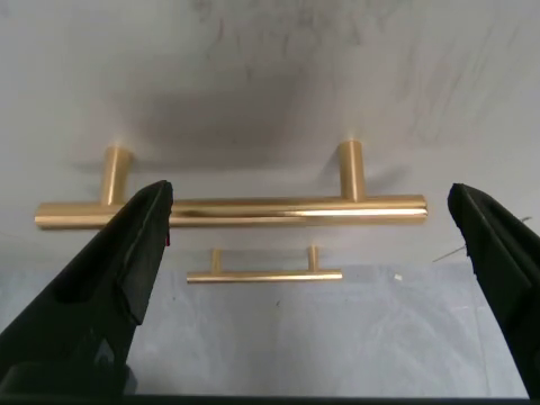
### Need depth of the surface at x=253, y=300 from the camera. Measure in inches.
20.5 inches or so.

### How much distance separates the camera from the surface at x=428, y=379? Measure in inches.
I'd estimate 19.0 inches.

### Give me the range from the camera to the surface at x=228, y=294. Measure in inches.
20.7 inches, roughly.

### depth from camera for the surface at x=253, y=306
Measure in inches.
About 20.4 inches.

